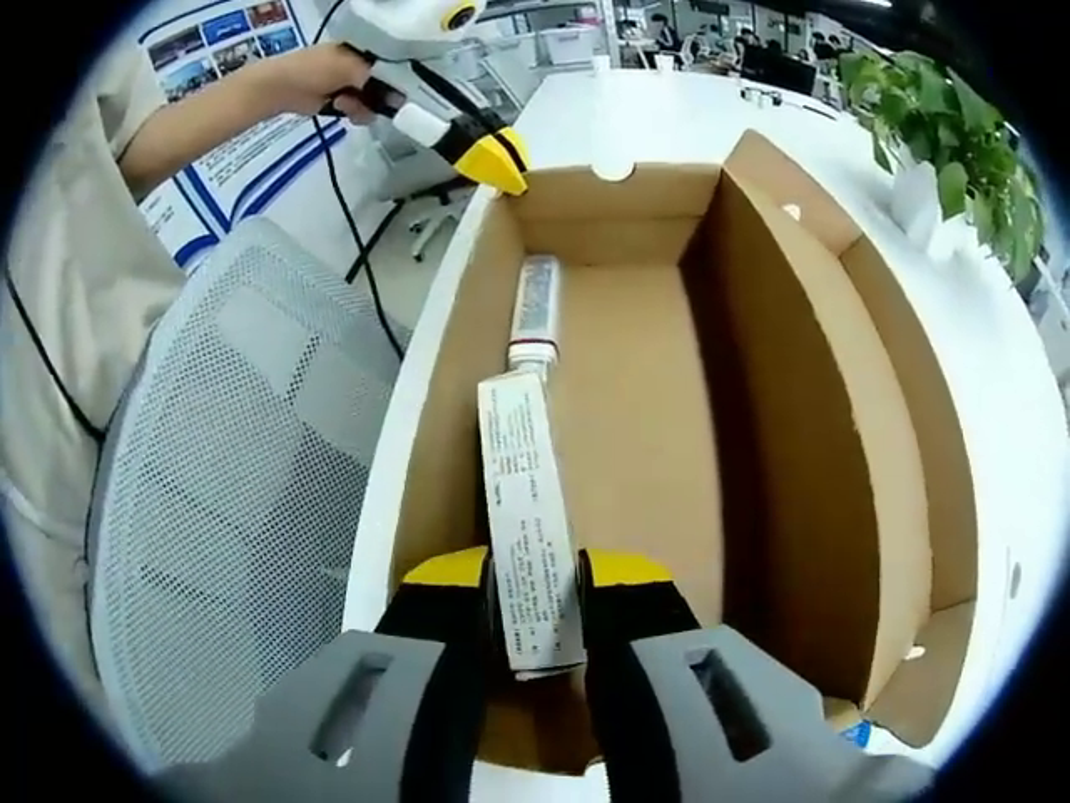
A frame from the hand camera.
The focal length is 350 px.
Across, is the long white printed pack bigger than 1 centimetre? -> Yep.
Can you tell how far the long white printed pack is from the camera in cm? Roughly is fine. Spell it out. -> Eleven centimetres.
